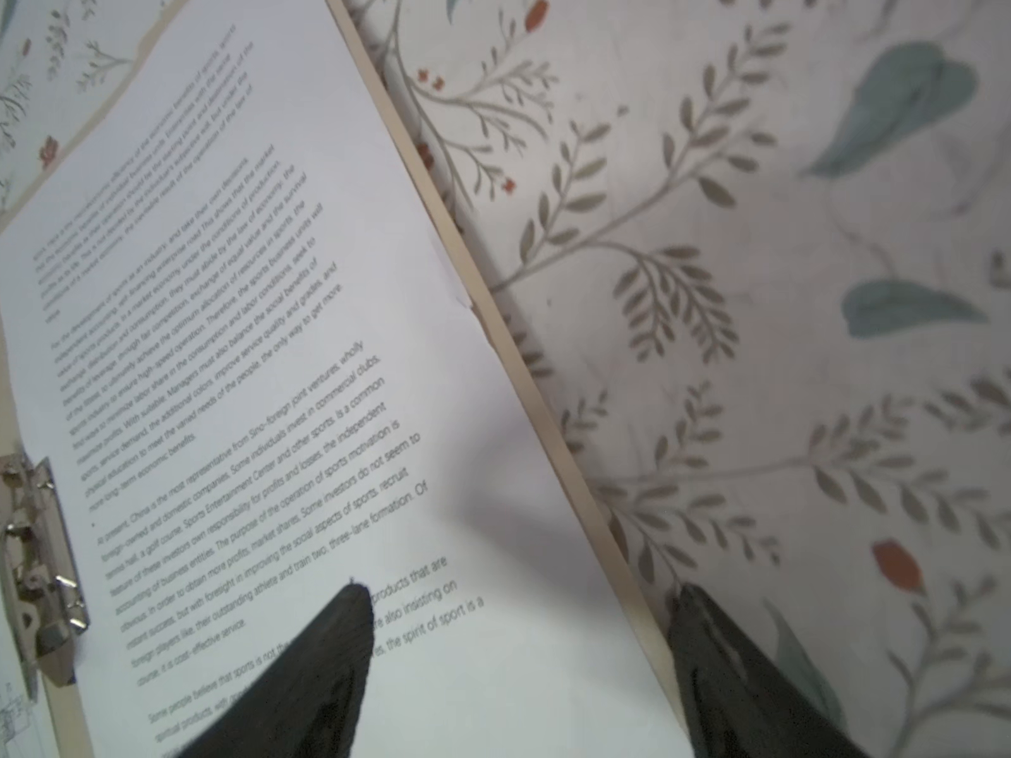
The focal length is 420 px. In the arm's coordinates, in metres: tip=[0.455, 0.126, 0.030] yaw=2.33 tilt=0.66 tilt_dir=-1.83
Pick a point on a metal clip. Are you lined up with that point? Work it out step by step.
Metal clip: at (43, 598)
Going straight down, the gripper lands at: (540, 583)
Offset right in the image ≈ -0.217 m
Offset up in the image ≈ -0.033 m
Image right, in the arm's axes = (cos(yaw), sin(yaw)) = (cos(2.33), sin(2.33)) = (-0.688, 0.725)
Image up, in the arm's axes = (-sin(yaw), cos(yaw)) = (-0.725, -0.688)
Move = offset right × image right + offset up × image up = -0.217 × (-0.688, 0.725) + (-0.033) × (-0.725, -0.688) = (0.173, -0.135) m
New position = tip + move = (0.455, 0.126) + (0.173, -0.135) = (0.628, -0.009) m
Distance to move = √(0.173² + (-0.135)²) = 0.219 m
Lined up (within 0.02 m)? 0.219 ≥ 0.02, so no
